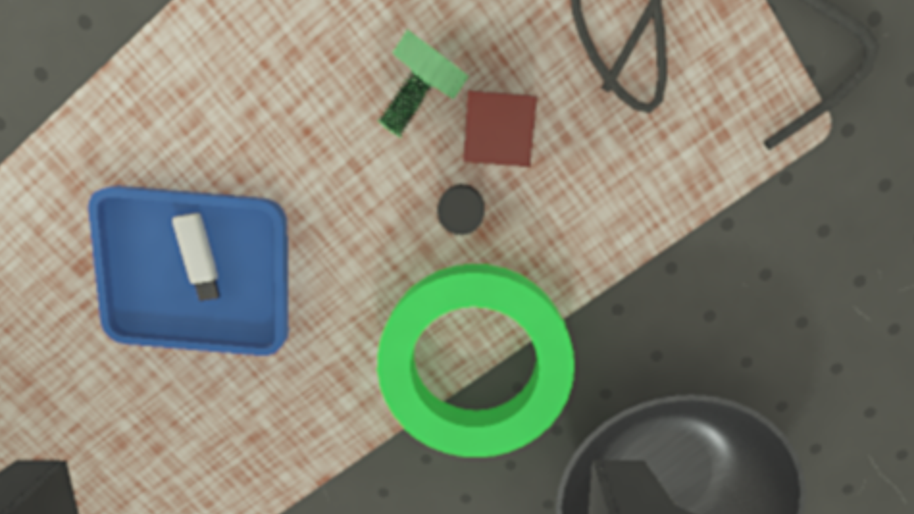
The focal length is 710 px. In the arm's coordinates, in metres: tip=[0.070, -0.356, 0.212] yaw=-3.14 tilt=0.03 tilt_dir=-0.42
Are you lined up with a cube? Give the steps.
Cube: pixel (499, 128)
Where the gripper would land: (441, 221)
Offset right in the picture ≈ 0.031 m
Offset up in the picture ≈ 0.051 m
Picture right, in the arm's axes = (cos(yaw), sin(yaw)) = (cos(-3.14), sin(-3.14)) = (-1.000, -0.002)
Picture up, in the arm's axes = (-sin(yaw), cos(yaw)) = (0.002, -1.000)
Move = offset right × picture right + offset up × picture up = 0.031 × (-1.000, -0.002) + 0.051 × (0.002, -1.000) = (-0.031, -0.051) m
New position = tip + move = (0.070, -0.356) + (-0.031, -0.051) = (0.039, -0.407) m
Distance to move = √((-0.031)² + (-0.051)²) = 0.060 m
Lined up (within 0.02 m)? 0.060 ≥ 0.02, so no
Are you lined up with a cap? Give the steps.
Cap: pixel (460, 208)
Where the gripper would land: (441, 221)
Offset right in the picture ≈ 0.011 m
Offset up in the picture ≈ 0.007 m
Picture right, in the arm's axes = (cos(yaw), sin(yaw)) = (cos(-3.14), sin(-3.14)) = (-1.000, -0.002)
Picture up, in the arm's axes = (-sin(yaw), cos(yaw)) = (0.002, -1.000)
Move = offset right × picture right + offset up × picture up = 0.011 × (-1.000, -0.002) + 0.007 × (0.002, -1.000) = (-0.011, -0.007) m
New position = tip + move = (0.070, -0.356) + (-0.011, -0.007) = (0.059, -0.363) m
Distance to move = √((-0.011)² + (-0.007)²) = 0.013 m
Lined up (within 0.02 m)? 0.013 < 0.02, so yes
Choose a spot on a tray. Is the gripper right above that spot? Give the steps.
Tray: pixel (160, 280)
Where the gripper would land: (441, 221)
Offset right in the picture ≈ -0.169 m
Offset up in the picture ≈ -0.039 m
Picture right, in the arm's axes = (cos(yaw), sin(yaw)) = (cos(-3.14), sin(-3.14)) = (-1.000, -0.002)
Picture up, in the arm's axes = (-sin(yaw), cos(yaw)) = (0.002, -1.000)
Move = offset right × picture right + offset up × picture up = -0.169 × (-1.000, -0.002) + (-0.039) × (0.002, -1.000) = (0.169, 0.039) m
New position = tip + move = (0.070, -0.356) + (0.169, 0.039) = (0.239, -0.317) m
Distance to move = √(0.169² + 0.039²) = 0.173 m
Lined up (within 0.02 m)? 0.173 ≥ 0.02, so no
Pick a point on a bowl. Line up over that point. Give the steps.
Bowl: pixel (693, 462)
Where the gripper would land: (441, 221)
Offset right in the picture ≈ 0.160 m
Offset up in the picture ≈ -0.156 m
Picture right, in the arm's axes = (cos(yaw), sin(yaw)) = (cos(-3.14), sin(-3.14)) = (-1.000, -0.002)
Picture up, in the arm's axes = (-sin(yaw), cos(yaw)) = (0.002, -1.000)
Move = offset right × picture right + offset up × picture up = 0.160 × (-1.000, -0.002) + (-0.156) × (0.002, -1.000) = (-0.160, 0.156) m
New position = tip + move = (0.070, -0.356) + (-0.160, 0.156) = (-0.090, -0.200) m
Distance to move = √((-0.160)² + 0.156²) = 0.223 m
Already lined up (within 0.02 m)? 0.223 ≥ 0.02, so no
